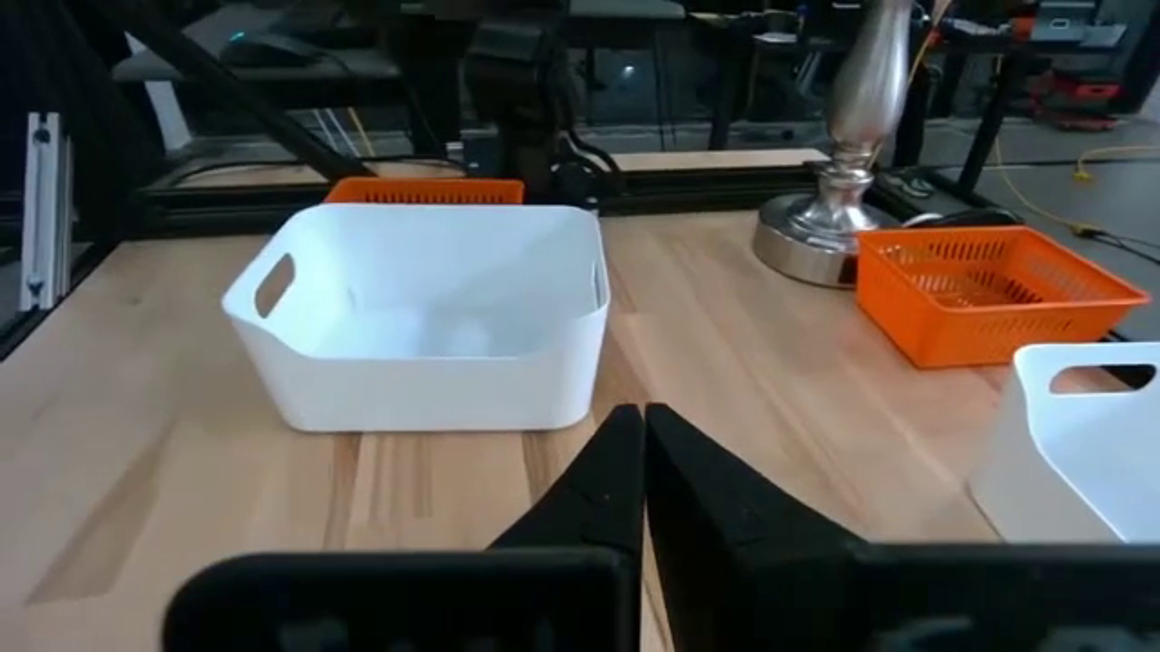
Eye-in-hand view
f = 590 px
Prompt: With pixel columns counted from the left edge, is the red basket at (x=972, y=292)'s column minus the centre column negative or positive? Format: JSON
Response: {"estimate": "positive"}

Prompt: Would lifting the red basket at (x=972, y=292) straight up in the picture leave it on the left side of the image? Format: JSON
Response: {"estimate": "no"}

